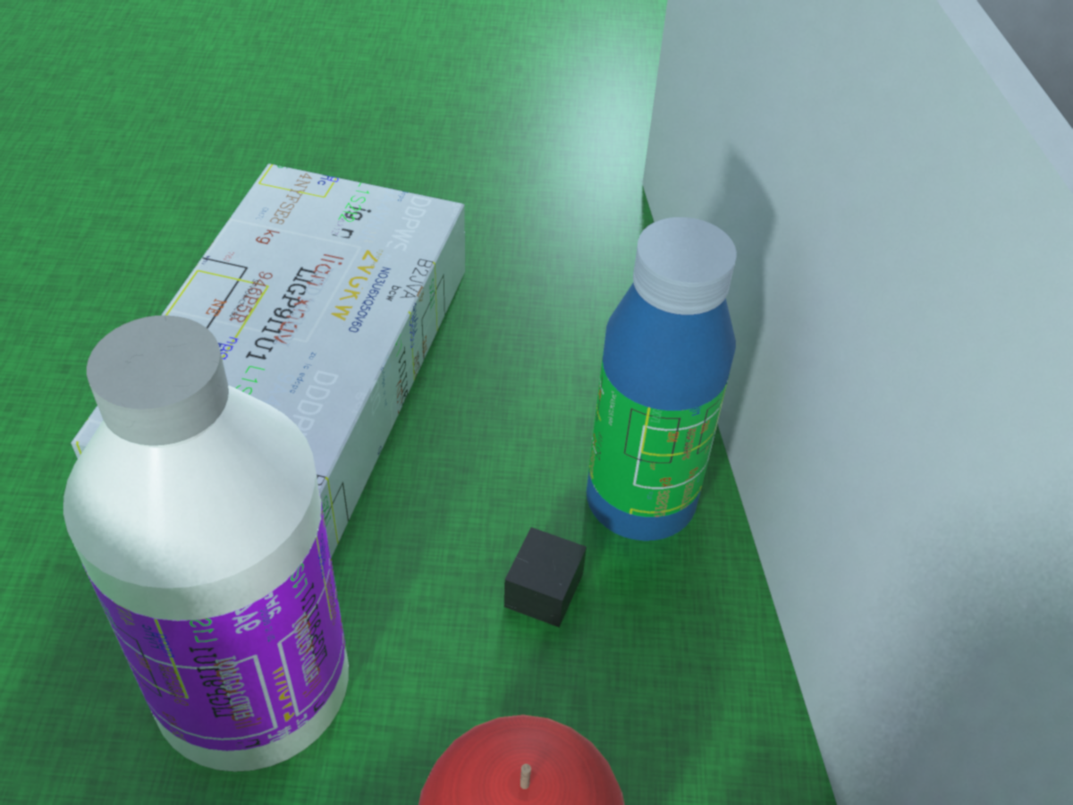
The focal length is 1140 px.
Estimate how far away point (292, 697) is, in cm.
33.9
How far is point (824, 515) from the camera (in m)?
0.352
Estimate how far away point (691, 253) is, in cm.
34.4
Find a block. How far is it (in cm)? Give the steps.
Position in the image: (544, 577)
Edges: (529, 615), (558, 536)
Apparent size = √((558 − 529)² + (615 − 536)²) = 84 px
True size ≈ 2.9 cm
Distance = focal length × true size ÷ apparent size = 1140 × 2.9 ÷ 84 = 39.4 cm
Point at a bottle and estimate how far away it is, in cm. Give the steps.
Position in the image: (207, 549)
Edges: (95, 591), (319, 490)
Apparent size = √((319 − 95)² + (591 − 490)²) = 246 px
True size ≈ 6.2 cm
Distance = focal length × true size ÷ apparent size = 1140 × 6.2 ÷ 246 = 28.7 cm
